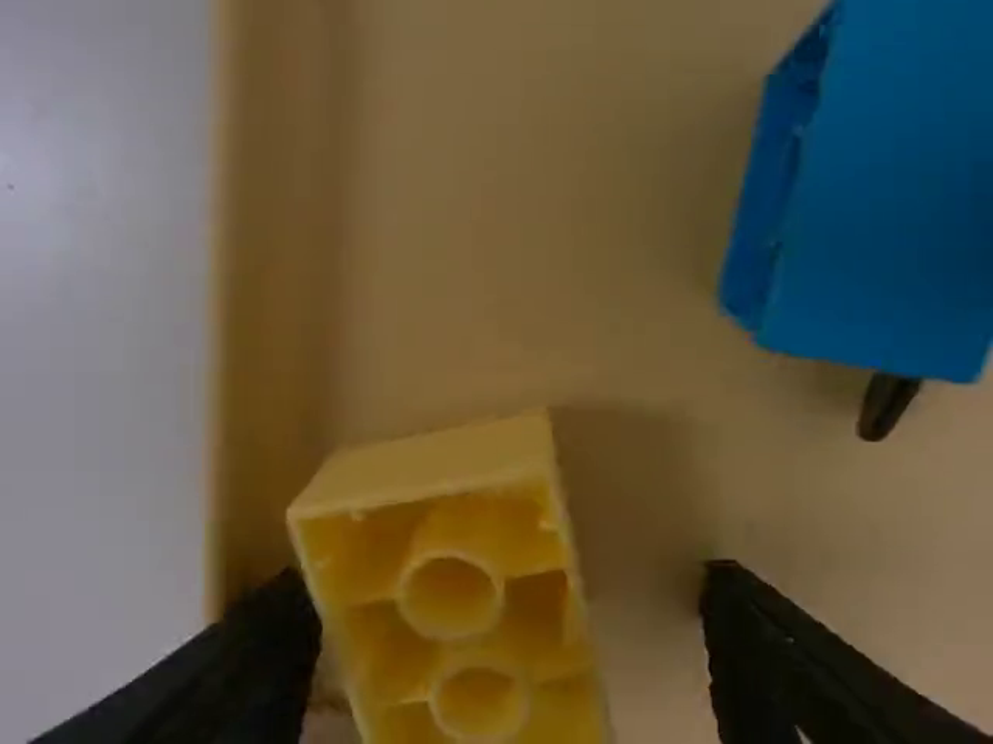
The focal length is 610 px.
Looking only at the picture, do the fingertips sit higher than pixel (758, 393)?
no
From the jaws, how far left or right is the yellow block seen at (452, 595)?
0.8 centimetres to the left
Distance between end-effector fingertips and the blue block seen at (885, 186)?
7.4 centimetres
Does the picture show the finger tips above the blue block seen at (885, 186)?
no
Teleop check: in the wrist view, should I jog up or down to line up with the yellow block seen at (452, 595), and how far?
1.3 centimetres up
